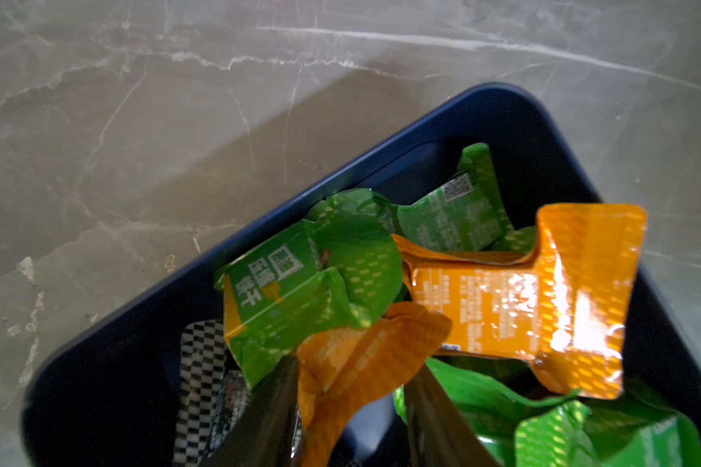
Depth estimate for the orange packet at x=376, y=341, please. Give it in millimeters. Just the number.
89
Lateral shift needed to align the end effector with the orange packet (millimeters)?
10 right
